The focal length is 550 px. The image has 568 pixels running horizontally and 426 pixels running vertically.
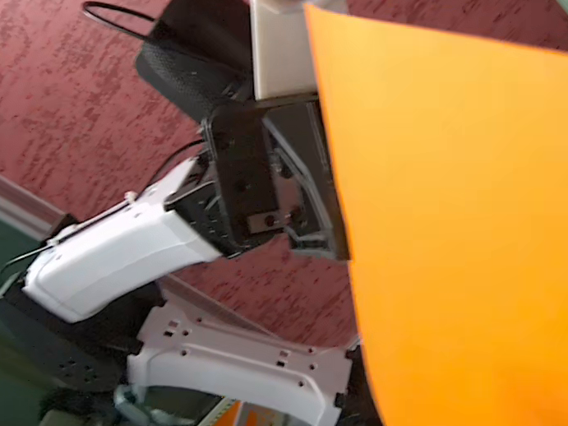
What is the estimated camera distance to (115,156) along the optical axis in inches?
33.20

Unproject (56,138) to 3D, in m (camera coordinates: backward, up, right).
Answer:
(-0.839, 0.092, -0.275)

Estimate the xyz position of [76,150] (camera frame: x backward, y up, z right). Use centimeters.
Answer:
(-84.5, 7.8, -25.3)

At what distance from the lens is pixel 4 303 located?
1.724ft

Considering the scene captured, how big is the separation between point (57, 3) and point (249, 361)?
0.465 meters

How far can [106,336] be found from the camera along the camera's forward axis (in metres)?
0.558

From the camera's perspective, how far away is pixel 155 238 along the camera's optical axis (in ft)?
1.507

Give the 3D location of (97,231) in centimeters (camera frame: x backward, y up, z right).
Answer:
(-49.6, -1.2, -13.4)

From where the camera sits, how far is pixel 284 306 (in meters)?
0.946

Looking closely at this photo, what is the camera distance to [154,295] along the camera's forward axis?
22.88 inches

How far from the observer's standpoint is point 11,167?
2.848 feet

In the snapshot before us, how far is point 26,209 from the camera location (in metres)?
0.865

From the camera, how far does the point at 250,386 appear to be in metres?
0.562
